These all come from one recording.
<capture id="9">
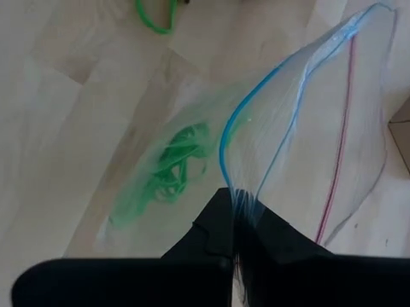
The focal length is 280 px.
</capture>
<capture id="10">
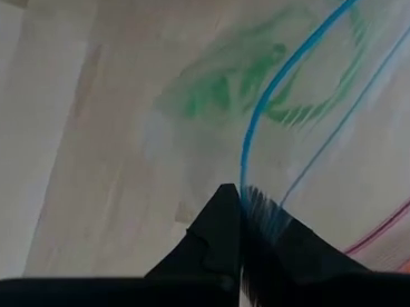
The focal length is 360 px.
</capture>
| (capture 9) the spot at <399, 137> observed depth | 15 in. |
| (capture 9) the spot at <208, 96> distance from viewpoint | 10 in. |
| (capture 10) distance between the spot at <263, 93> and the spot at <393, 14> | 4 in. |
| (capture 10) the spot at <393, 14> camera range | 10 in. |
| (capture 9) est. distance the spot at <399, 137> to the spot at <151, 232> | 14 in. |
